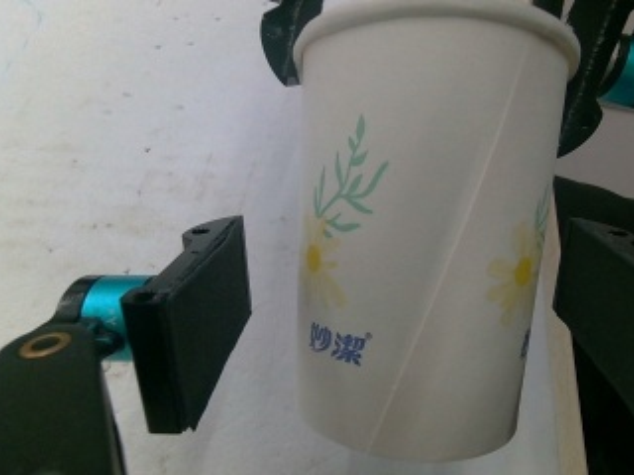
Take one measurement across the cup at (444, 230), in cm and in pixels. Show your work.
Physical span ~ 4.6 cm
Endpoints: (304, 230), (543, 230)
Span in the image = 543 - 304 = 239 px
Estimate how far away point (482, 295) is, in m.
0.075
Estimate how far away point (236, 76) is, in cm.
24.8
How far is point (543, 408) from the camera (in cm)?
16.3
